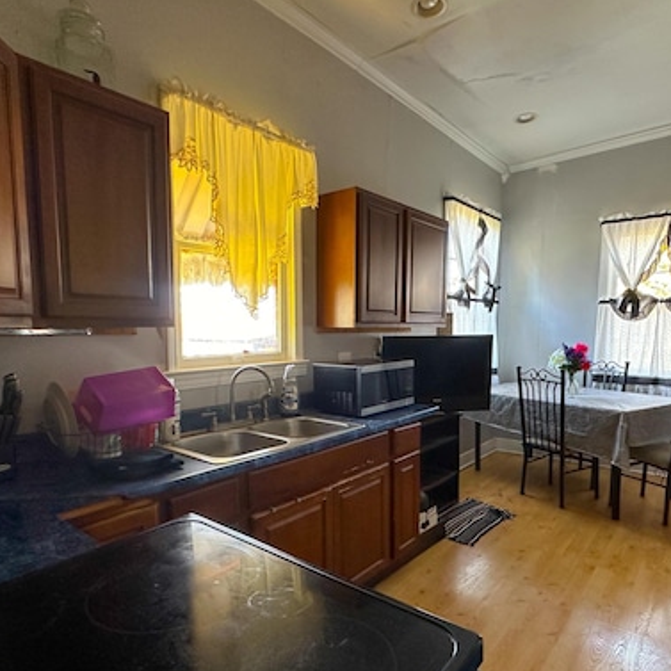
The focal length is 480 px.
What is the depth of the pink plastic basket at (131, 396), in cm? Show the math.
Edges: (74, 409), (176, 392)
True size ~ 36.9 cm
Apparent size = sqrt((176 - 74)**2 + (409 - 392)**2) = 103 px
Depth = focal length * true size / apparent size = 480 * 36.9 / 103 = 172.0 cm
